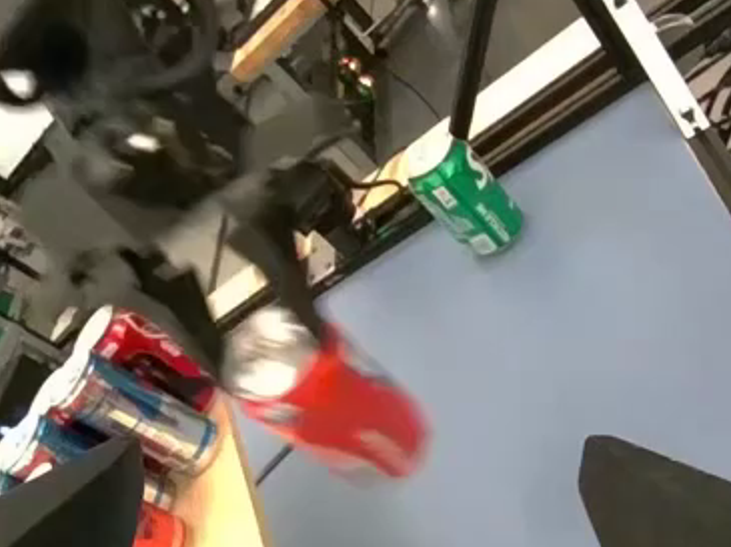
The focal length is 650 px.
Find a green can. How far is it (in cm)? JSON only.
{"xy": [453, 185], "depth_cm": 65.0}
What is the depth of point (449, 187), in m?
0.65
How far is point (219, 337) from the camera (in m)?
0.35
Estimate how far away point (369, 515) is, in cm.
62.5
